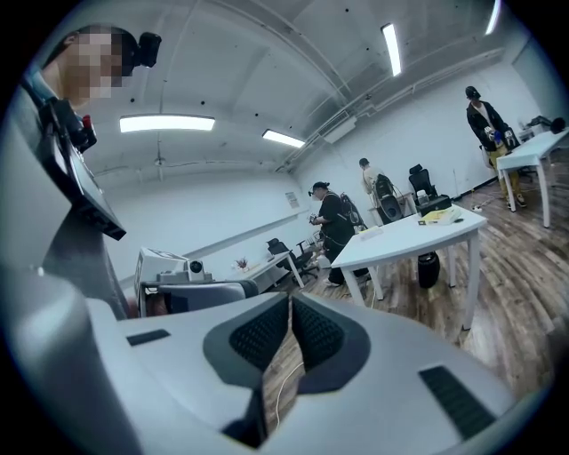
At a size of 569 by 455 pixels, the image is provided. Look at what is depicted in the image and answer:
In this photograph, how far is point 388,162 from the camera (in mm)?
2816

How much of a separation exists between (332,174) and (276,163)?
176.1cm

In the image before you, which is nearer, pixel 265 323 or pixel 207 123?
pixel 265 323

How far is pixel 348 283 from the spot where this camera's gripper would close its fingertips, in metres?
0.89

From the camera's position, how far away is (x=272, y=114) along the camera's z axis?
7.540 feet

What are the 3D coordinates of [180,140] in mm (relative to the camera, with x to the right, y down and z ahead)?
(-1895, -1494, 1694)

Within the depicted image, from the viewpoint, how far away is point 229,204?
284.0 centimetres

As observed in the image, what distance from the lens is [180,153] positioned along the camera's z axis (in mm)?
1939

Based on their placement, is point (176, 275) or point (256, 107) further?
point (256, 107)

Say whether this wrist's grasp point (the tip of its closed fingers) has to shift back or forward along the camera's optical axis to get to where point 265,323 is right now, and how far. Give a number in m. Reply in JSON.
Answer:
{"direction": "back", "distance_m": 0.030}

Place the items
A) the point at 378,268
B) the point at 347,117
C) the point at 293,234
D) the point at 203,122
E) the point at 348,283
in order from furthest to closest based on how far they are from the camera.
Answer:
the point at 293,234
the point at 347,117
the point at 378,268
the point at 203,122
the point at 348,283

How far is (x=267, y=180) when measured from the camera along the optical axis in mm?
3825

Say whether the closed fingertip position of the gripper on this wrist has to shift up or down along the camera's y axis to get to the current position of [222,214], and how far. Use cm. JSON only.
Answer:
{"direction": "up", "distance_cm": 31.5}

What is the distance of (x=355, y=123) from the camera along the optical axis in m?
3.00

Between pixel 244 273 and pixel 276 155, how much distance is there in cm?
334.3

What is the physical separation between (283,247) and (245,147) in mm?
2505

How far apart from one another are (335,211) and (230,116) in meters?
2.40

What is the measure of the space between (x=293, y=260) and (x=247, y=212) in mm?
1542

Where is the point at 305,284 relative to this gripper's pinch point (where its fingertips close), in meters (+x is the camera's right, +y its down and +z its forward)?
(0.314, 1.062, 2.339)

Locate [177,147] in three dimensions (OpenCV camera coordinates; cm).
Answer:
(-200.9, -143.4, 176.9)

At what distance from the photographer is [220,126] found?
1938mm

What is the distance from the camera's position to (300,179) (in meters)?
4.66

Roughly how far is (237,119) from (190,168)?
136.2 cm

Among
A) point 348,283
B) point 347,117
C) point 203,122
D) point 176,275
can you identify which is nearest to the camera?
point 176,275

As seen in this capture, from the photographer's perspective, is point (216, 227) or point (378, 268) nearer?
point (378, 268)

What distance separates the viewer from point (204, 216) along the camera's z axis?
7.852 ft

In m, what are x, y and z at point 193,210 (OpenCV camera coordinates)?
(-1.876, -0.328, 2.279)
